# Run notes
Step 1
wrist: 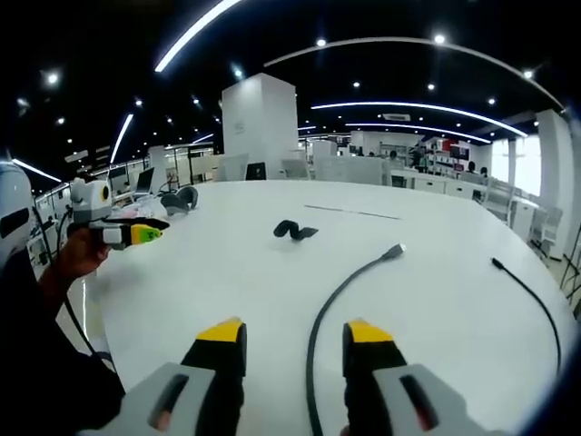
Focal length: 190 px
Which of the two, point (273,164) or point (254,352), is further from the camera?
point (273,164)
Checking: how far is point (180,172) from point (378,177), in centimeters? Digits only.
618.7
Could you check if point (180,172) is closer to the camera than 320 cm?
No.
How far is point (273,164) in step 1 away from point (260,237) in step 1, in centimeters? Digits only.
288.2
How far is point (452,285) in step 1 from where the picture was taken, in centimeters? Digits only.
17.9
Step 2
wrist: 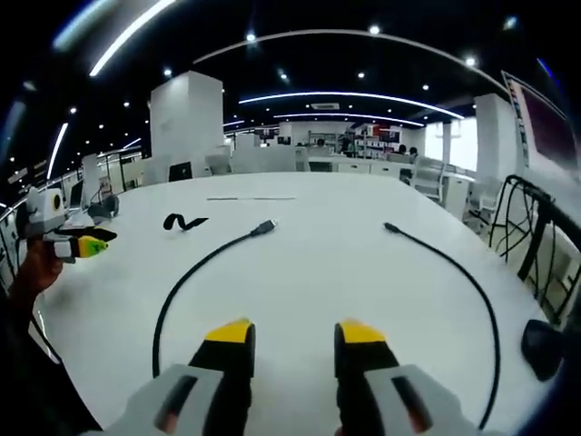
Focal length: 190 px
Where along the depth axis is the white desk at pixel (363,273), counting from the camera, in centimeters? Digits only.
20.9
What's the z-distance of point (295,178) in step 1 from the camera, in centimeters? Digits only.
277.2
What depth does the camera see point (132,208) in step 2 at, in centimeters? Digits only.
58.2
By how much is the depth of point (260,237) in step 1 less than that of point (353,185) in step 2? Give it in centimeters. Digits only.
29.0
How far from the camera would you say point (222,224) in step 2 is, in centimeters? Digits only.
36.2
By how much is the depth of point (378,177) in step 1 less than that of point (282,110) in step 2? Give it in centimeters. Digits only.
428.3
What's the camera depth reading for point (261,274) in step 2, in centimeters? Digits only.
21.6
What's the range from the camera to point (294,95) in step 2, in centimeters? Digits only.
420.7
